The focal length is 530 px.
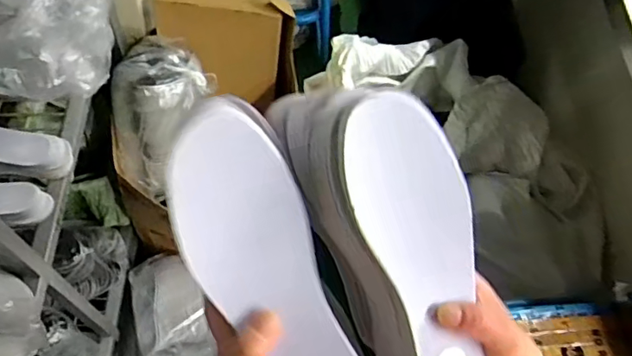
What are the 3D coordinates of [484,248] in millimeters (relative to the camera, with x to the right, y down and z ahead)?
(383, 165, 1216)

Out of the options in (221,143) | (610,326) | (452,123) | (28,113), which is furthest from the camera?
(452,123)

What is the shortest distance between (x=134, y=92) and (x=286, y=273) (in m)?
0.794

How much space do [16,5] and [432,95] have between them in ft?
3.282

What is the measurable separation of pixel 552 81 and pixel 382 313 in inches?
58.02

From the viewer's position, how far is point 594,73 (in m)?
1.370

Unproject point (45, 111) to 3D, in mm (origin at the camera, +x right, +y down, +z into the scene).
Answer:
(-590, -142, 1137)

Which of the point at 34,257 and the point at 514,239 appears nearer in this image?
the point at 34,257

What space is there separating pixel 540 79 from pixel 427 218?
1523 millimetres

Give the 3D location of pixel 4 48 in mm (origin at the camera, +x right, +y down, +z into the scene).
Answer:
(-458, -187, 773)

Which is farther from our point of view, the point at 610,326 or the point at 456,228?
the point at 610,326

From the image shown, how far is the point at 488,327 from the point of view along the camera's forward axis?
1.131 feet

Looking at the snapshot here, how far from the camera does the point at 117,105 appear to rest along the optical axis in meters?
1.036

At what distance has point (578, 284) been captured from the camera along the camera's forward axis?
1.129m

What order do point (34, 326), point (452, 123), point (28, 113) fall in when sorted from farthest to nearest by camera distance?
point (452, 123) → point (28, 113) → point (34, 326)

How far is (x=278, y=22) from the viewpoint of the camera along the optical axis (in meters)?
1.157

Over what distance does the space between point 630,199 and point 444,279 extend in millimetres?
975

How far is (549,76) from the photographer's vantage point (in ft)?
5.383

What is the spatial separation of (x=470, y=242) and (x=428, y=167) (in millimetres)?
57

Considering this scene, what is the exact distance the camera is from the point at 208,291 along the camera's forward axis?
0.310 metres

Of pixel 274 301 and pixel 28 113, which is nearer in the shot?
pixel 274 301

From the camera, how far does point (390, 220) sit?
0.337 m

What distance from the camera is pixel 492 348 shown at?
35.3cm
